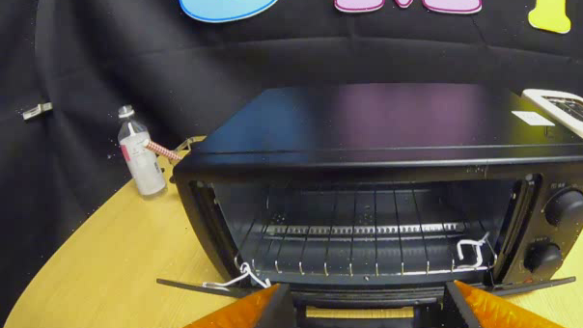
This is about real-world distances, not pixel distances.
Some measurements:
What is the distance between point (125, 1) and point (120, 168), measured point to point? Roughly 20.2 in in a straight line.
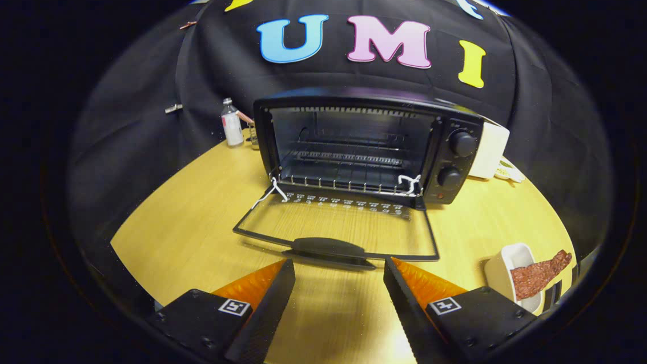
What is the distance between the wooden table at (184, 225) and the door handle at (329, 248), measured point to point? Roughly 11.8 in in a straight line.
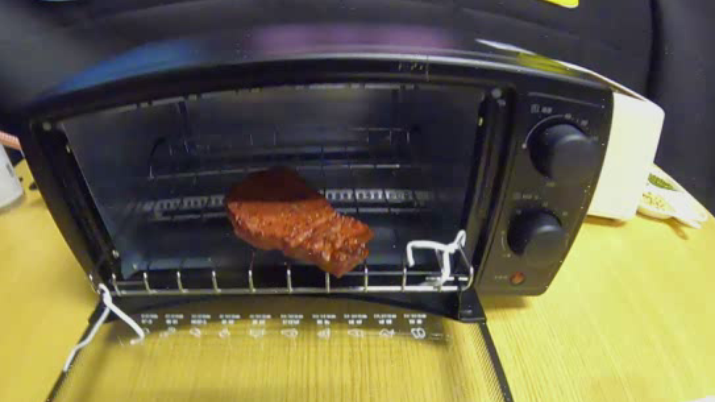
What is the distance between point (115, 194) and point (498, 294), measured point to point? Roughly 11.3 in in a straight line.
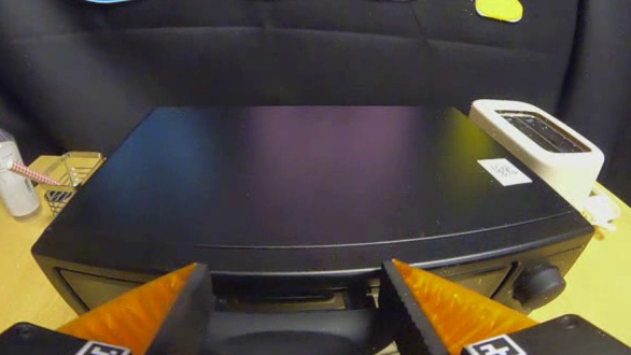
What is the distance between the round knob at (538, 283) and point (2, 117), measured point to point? Roughly 35.0 in in a straight line.
